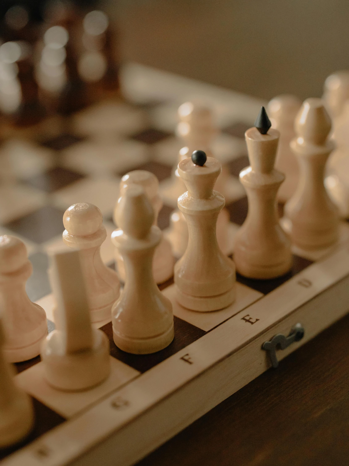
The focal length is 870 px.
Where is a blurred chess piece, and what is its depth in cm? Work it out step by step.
Position in the image: (91, 258)
Edge pixels: (78, 203), (107, 319)
Span in the image = √((107 − 78)² + (319 − 203)²) = 120 px
Physical span ≈ 4.7 cm
Depth = focal length × physical span / span in the image = 870 × 4.7 / 120 = 34.1 cm
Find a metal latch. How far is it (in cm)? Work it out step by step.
Position in the image: (283, 342)
Edge pixels: (269, 354), (302, 326)
Span in the image = √((302 − 269)² + (354 − 326)²) = 43 px
Physical span ≈ 1.7 cm
Depth = focal length × physical span / span in the image = 870 × 1.7 / 43 = 34.4 cm
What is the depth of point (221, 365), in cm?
32.3
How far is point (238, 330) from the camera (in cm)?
33.7
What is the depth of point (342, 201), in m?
0.417
